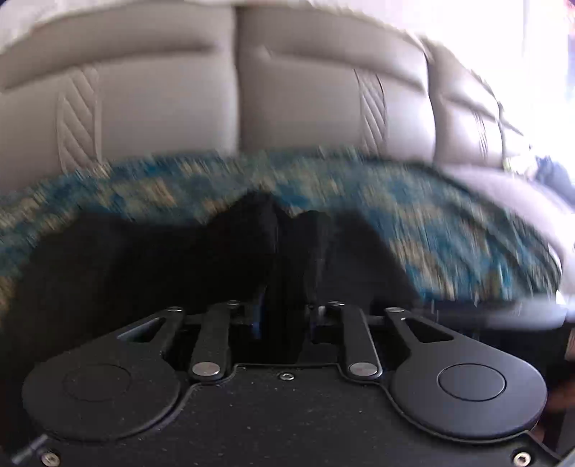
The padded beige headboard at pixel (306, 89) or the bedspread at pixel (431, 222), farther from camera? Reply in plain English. Farther: the padded beige headboard
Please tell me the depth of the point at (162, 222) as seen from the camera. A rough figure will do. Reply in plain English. Maybe 28cm.
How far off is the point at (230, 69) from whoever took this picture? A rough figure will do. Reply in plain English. I'd estimate 49cm.
